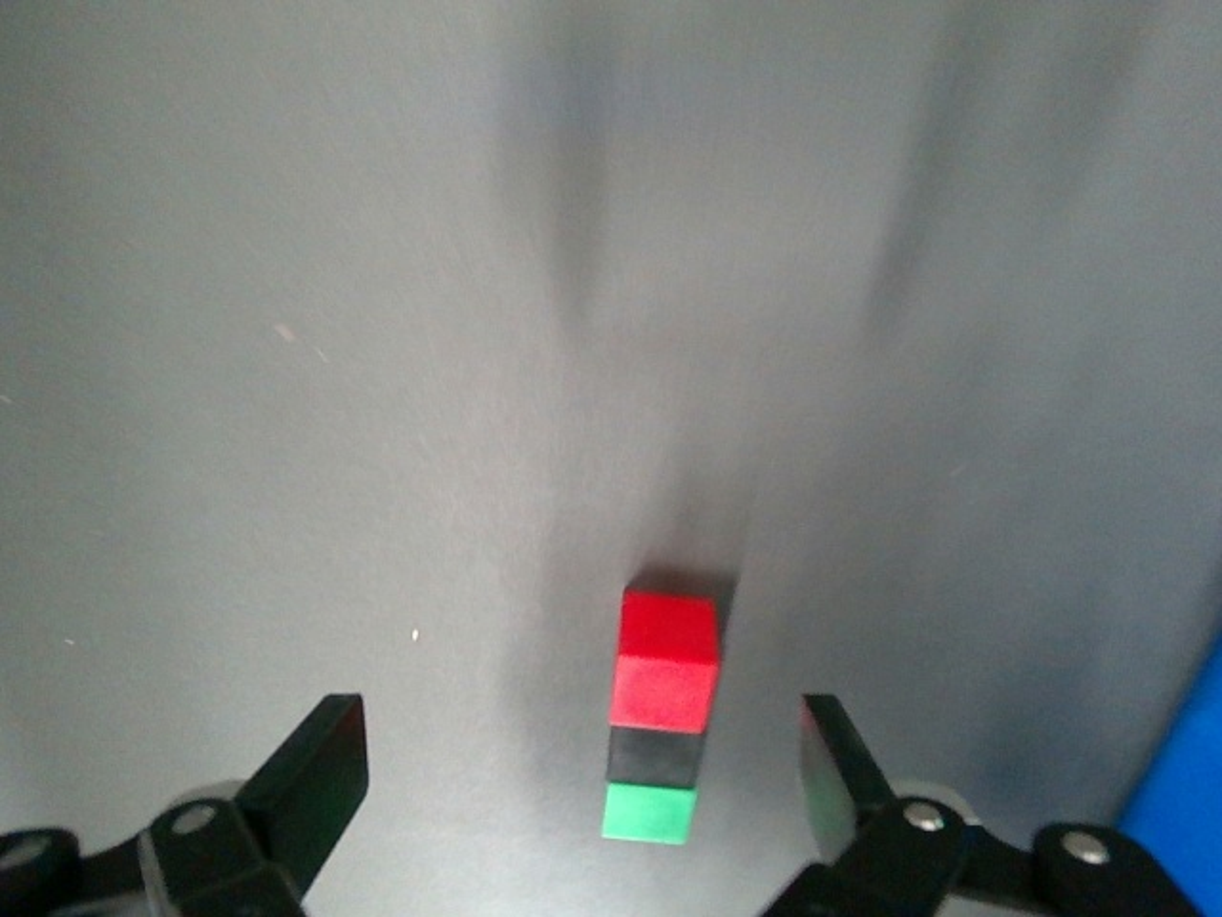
Scanning the photo from top to bottom, which of the red cube at (669, 660) or the small bright green cube at (642, 812) would you reach first?
the red cube
If you pan a magnifier downward starting at the photo's top edge, which of the red cube at (669, 660) or the small bright green cube at (642, 812) does it pass over first?
the red cube
